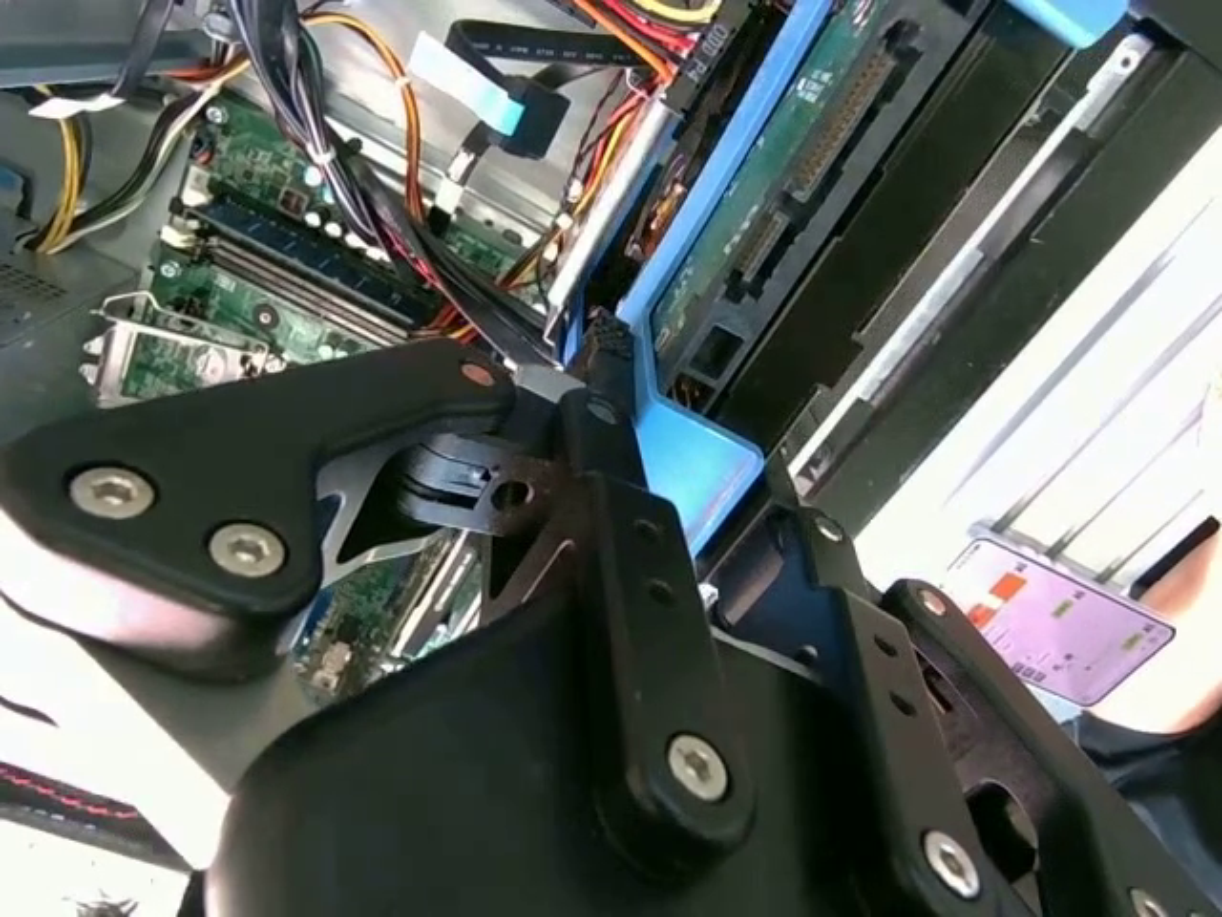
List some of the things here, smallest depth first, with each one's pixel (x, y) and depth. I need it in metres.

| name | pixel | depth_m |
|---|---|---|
| black cable bundle | [476, 41] | 0.186 |
| black cable bundle | [130, 77] | 0.228 |
| black cable bundle | [285, 58] | 0.229 |
| black cable bundle | [167, 117] | 0.296 |
| green circuit board | [239, 146] | 0.307 |
| black memory slot | [340, 272] | 0.316 |
| black memory slot | [247, 266] | 0.319 |
| green circuit board | [365, 598] | 0.421 |

